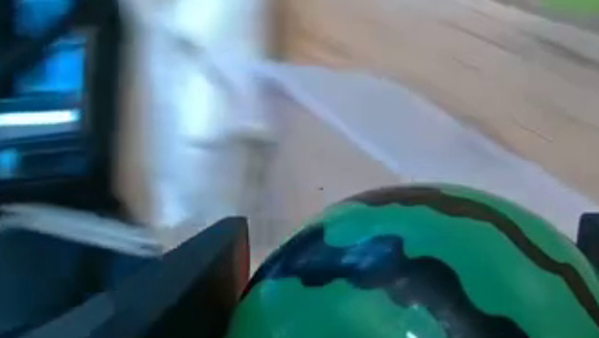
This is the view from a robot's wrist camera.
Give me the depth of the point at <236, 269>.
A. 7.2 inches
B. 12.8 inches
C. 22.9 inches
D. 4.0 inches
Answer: D.
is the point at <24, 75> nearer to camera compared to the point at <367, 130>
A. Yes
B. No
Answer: B.
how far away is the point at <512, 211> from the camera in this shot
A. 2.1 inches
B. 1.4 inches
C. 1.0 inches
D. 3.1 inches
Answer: D.
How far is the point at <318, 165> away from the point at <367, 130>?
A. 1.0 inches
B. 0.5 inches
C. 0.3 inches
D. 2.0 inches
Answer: D.
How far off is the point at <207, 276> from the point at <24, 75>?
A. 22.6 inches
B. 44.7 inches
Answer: A.
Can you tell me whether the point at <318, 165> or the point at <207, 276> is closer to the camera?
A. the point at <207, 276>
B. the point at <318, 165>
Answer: A.
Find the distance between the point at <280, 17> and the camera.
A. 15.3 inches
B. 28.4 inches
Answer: A.
